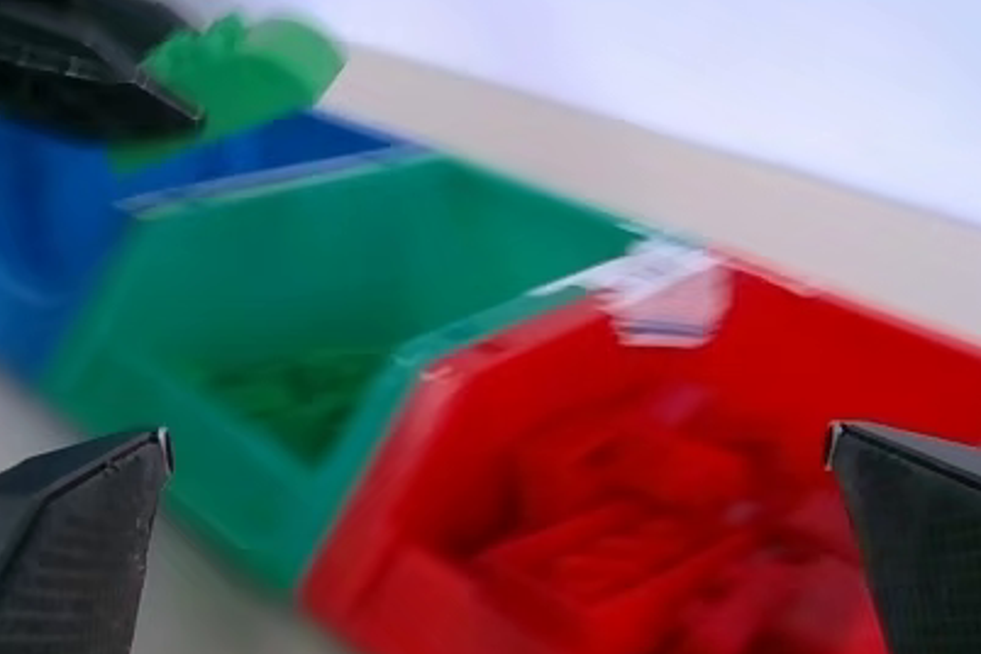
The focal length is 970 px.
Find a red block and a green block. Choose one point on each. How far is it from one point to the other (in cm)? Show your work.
Red block: at (591, 550), depth ≈ 22.6 cm
Green block: at (259, 74), depth ≈ 24.5 cm
Difference in the image plane ≈ 14.3 cm
Depth difference = 24.5 − 22.6 = 1.9 cm
Distance = √(difference in the image plane² + depth difference²) = √(14.3² + 1.9²) = 14.4 cm
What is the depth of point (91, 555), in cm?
8.0
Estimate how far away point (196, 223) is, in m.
0.286
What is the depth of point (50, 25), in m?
0.235
